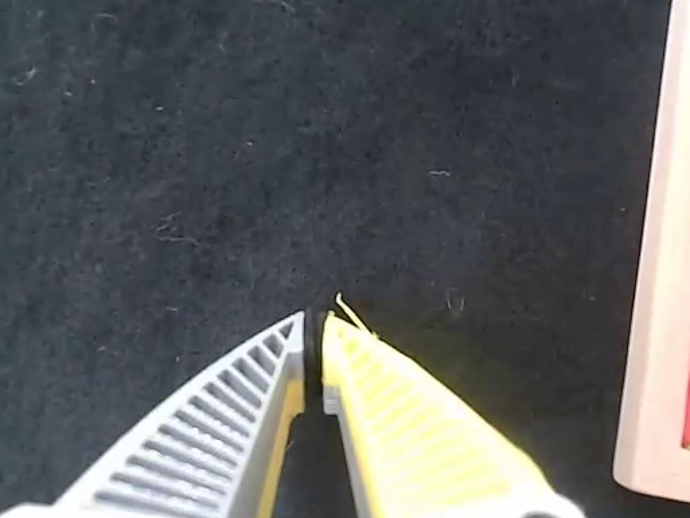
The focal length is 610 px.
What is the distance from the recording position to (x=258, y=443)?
0.325ft

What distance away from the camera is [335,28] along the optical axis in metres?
0.147

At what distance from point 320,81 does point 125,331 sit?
0.243ft

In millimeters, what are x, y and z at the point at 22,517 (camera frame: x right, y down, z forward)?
(-40, 32, 77)

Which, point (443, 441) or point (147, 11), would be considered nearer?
point (443, 441)

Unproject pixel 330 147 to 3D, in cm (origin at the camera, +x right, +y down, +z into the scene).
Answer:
(-0.4, -2.7, 14.4)

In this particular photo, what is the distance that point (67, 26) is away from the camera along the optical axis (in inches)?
5.86

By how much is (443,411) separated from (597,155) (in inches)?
3.09

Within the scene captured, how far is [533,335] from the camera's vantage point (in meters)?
0.137

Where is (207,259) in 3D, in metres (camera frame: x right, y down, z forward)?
(-0.032, 0.000, 0.142)

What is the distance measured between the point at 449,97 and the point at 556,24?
32 mm

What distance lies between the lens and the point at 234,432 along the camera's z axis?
99mm

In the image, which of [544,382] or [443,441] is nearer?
[443,441]

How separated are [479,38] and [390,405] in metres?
0.093

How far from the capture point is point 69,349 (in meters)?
0.140

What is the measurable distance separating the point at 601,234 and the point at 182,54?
108 mm

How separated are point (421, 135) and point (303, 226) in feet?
0.117

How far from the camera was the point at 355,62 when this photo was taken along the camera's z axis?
0.479 feet

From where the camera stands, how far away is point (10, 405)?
0.139 meters

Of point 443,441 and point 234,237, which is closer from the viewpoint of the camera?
point 443,441

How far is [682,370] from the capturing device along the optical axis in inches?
5.19
